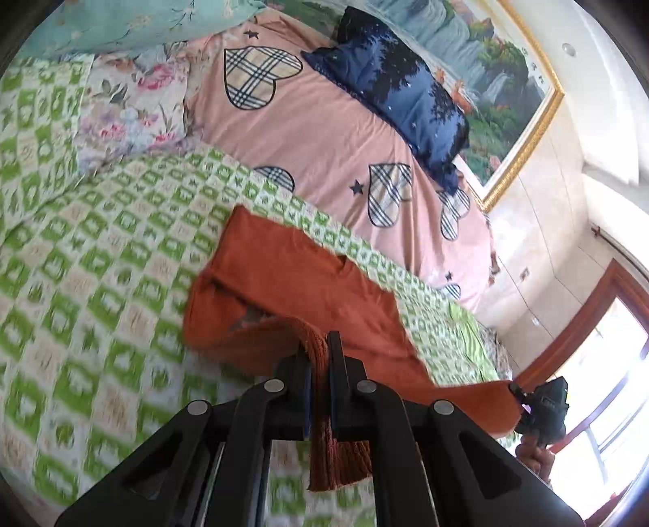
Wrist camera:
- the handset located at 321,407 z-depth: Not in view
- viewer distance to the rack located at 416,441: Not in this picture
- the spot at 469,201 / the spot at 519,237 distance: 691 mm
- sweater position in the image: 308,280
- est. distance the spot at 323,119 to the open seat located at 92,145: Not in view
